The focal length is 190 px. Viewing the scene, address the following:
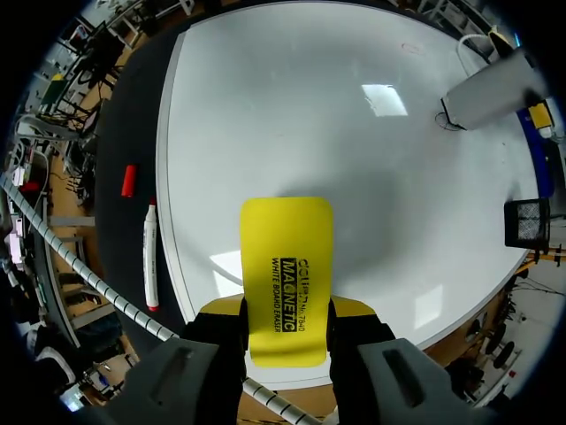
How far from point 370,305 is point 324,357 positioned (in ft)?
0.284

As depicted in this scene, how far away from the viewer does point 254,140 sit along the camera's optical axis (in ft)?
0.519

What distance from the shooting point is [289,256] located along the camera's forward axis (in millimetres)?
89

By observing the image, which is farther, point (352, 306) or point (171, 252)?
point (171, 252)

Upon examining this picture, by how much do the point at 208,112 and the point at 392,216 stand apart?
0.690 feet

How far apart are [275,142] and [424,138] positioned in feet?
0.537

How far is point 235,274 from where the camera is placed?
6.14 inches

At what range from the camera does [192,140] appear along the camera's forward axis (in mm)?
161

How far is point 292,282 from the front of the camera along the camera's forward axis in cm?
8.8

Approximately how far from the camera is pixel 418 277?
14.9 cm

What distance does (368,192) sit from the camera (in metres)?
0.153

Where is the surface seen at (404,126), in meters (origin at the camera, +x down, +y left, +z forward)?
(-0.096, -0.124, 0.153)

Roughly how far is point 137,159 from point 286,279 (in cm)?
22.9

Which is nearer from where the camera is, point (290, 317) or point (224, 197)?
point (290, 317)

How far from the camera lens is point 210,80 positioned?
163mm

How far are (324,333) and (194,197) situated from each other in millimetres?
154

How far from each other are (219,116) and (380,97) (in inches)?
6.79

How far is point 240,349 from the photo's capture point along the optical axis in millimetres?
67

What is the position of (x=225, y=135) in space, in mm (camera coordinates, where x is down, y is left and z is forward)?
(-77, 59, 159)

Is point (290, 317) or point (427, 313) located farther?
point (427, 313)

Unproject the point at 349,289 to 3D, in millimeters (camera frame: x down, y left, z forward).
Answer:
(65, -55, 152)
